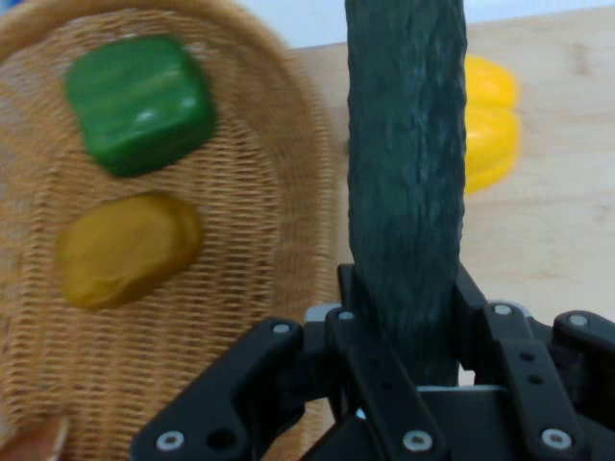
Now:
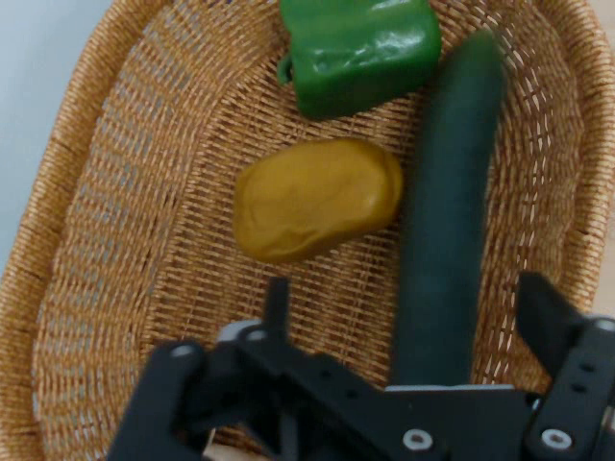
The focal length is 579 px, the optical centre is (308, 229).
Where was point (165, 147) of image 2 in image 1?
[4, 218]
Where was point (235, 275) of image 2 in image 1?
[78, 323]
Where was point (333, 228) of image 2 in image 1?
[135, 274]
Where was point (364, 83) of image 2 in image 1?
[153, 144]
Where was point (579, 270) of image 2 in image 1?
[314, 284]
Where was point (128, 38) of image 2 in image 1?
out of view
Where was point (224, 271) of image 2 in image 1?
[68, 321]
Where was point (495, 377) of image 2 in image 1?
hidden
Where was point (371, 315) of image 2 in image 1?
[199, 340]
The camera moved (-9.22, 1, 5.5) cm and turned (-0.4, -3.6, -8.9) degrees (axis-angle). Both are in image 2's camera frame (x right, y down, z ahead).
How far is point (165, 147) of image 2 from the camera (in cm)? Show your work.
Match in image 1: (4, 218)
Lens distortion: small
With the camera's turn undone = (4, 218) rotated by (0.4, 3.6, 8.9) degrees = (54, 172)
Parallax in x = 54 - 165 = -111 px
Pixels from centre = 54 - 308 = -254 px
Depth = (focal length * move right - pixels from centre * move ahead) / parallax = (579 * (-9.22) - (-254) * 5.5) / (-111) = (-5338.38 - (-1397)) / (-111) = -3941.38 / (-111) = 35.5 cm
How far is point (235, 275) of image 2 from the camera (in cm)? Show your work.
Match in image 1: (78, 323)
Lens distortion: small
With the camera's turn undone = (78, 323) rotated by (0.4, 3.6, 8.9) degrees = (108, 284)
Parallax in x = 108 - 235 = -127 px
Pixels from centre = 108 - 308 = -200 px
Depth = (focal length * move right - pixels from centre * move ahead) / parallax = (579 * (-9.22) - (-200) * 5.5) / (-127) = (-5338.38 - (-1100)) / (-127) = -4238.38 / (-127) = 33.4 cm
